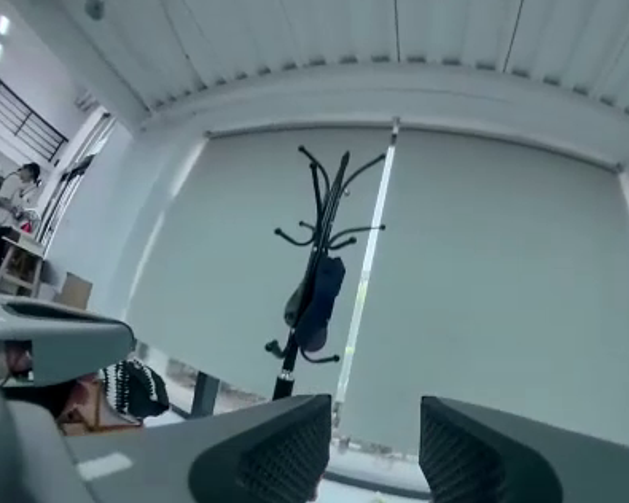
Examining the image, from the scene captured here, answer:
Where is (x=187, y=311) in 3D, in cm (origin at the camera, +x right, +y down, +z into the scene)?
(-81.5, 35.4, 147.1)

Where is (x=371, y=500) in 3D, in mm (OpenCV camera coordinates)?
(184, 1111, 726)

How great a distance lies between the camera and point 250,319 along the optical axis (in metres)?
1.285

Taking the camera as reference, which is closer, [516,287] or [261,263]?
[516,287]

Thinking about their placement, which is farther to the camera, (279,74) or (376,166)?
(279,74)

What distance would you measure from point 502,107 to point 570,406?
173.5 centimetres

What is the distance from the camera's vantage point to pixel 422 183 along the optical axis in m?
1.257

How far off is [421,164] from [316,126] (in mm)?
844

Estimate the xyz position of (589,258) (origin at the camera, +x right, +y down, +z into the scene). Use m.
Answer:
(1.424, -0.009, 0.745)

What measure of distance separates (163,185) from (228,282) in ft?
3.721

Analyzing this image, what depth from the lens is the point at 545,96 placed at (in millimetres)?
916

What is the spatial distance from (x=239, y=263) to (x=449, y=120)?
158.5cm

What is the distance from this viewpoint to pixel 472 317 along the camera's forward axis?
35.25 inches

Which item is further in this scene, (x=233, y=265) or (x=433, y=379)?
(x=233, y=265)

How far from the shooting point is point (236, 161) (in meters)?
1.885

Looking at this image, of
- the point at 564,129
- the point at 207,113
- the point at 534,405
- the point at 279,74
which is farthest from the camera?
the point at 207,113

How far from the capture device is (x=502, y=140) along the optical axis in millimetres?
1194

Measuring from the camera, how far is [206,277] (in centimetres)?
151.4

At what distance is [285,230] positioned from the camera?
56.53 inches

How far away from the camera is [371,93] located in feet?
4.722

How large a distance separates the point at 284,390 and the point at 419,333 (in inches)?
26.30

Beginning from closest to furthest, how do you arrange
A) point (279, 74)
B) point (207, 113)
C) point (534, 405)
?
point (534, 405) < point (279, 74) < point (207, 113)

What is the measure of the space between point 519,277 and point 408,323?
1.994 ft
